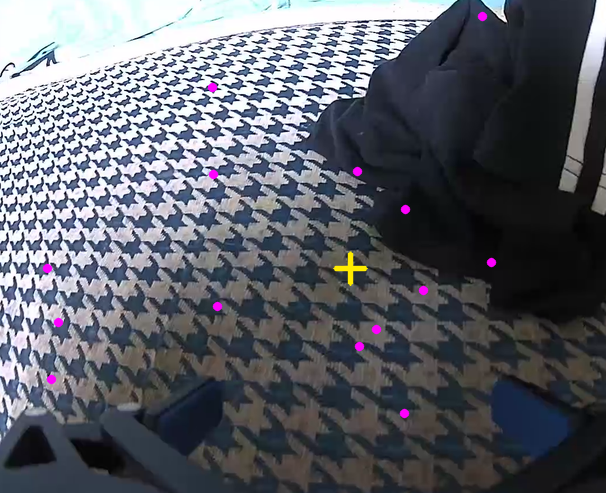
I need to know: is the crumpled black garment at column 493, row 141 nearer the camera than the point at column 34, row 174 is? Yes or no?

yes

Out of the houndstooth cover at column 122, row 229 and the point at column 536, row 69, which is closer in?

the point at column 536, row 69

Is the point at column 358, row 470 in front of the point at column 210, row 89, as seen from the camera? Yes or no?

yes

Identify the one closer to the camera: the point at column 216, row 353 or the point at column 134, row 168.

the point at column 216, row 353

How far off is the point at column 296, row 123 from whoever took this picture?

0.316 m

